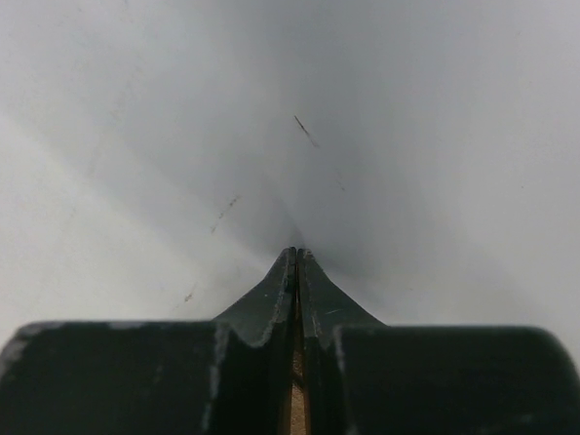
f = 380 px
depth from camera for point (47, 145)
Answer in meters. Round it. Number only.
0.17
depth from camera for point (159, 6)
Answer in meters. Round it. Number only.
0.12
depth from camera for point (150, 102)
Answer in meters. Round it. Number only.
0.14
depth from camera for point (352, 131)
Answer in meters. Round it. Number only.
0.12
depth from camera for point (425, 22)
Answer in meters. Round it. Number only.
0.10
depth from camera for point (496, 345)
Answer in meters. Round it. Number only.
0.03
